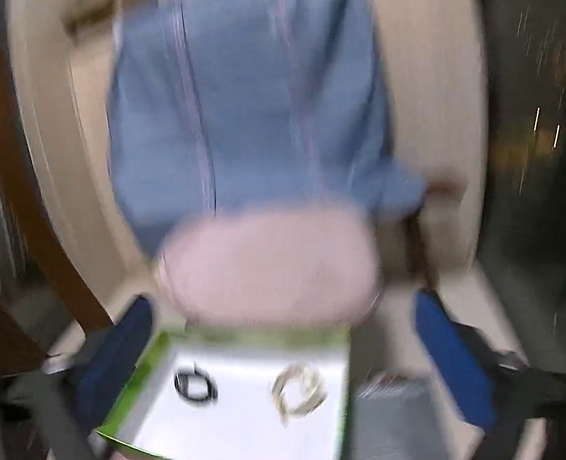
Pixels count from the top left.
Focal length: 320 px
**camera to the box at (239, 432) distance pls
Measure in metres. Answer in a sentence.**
Relative to the camera, the box at (239, 432) sits at a depth of 0.333 meters.

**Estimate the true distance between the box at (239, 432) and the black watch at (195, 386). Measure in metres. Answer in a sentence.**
The distance of the box at (239, 432) from the black watch at (195, 386) is about 0.101 meters.

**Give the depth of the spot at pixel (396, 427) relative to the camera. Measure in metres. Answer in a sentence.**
From the lens, the spot at pixel (396, 427) is about 0.300 meters away.

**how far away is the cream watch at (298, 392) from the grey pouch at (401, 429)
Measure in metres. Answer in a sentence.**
The direct distance between the grey pouch at (401, 429) and the cream watch at (298, 392) works out to 0.138 meters.

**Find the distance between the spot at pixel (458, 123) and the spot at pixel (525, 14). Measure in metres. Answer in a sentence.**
A string stretched from the spot at pixel (458, 123) to the spot at pixel (525, 14) would measure 0.464 meters.

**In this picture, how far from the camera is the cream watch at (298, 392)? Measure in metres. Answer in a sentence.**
The range from the camera to the cream watch at (298, 392) is 0.372 meters.

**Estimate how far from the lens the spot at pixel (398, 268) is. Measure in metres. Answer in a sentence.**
From the viewpoint of this photo, the spot at pixel (398, 268) is 1.196 meters away.

